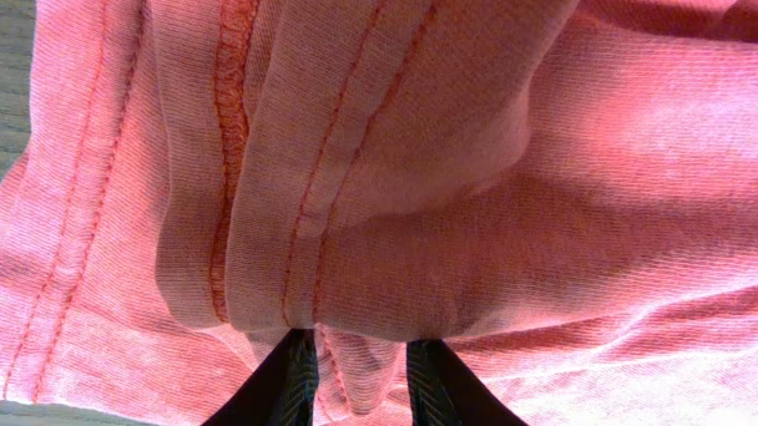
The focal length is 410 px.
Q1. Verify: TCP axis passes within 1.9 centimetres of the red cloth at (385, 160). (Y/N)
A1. N.

